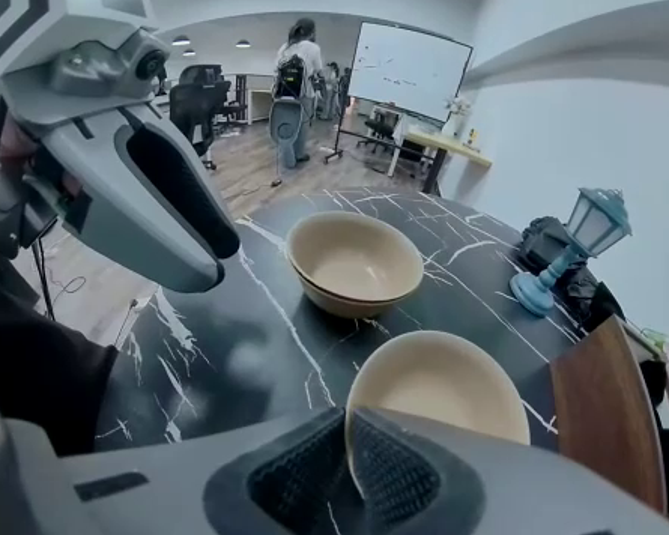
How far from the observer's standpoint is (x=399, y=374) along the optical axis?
5.17 inches

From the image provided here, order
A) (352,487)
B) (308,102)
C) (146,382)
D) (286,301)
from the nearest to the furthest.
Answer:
1. (352,487)
2. (146,382)
3. (286,301)
4. (308,102)

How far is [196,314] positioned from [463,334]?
0.254 metres

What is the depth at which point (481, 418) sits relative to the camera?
114 mm

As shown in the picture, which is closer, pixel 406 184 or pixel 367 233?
pixel 367 233

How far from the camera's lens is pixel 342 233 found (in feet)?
0.772

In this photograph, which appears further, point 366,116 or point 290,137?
point 366,116

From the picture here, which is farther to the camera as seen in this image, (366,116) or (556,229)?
(366,116)

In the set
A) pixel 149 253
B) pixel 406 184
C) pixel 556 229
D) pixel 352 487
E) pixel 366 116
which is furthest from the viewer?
pixel 366 116

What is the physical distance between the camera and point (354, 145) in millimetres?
3530

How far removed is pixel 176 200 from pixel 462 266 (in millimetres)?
323

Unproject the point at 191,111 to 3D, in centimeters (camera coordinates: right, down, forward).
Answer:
(-106.5, -118.1, 140.0)

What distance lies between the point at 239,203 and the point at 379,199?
1608 mm

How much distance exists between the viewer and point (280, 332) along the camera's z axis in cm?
17.6

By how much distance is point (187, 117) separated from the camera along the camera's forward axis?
1414mm

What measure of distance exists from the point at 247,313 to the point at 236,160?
2.771 meters

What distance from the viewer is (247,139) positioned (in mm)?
3123

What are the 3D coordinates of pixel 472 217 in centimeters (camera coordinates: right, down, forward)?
(29.2, -11.4, 43.2)

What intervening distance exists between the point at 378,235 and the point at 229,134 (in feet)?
13.312

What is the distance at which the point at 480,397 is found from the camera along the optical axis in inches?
4.75

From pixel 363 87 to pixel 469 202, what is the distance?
1.814 m

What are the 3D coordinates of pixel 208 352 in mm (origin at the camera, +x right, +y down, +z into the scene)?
(-98, 63, 154)

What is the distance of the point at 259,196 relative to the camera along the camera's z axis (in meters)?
1.847
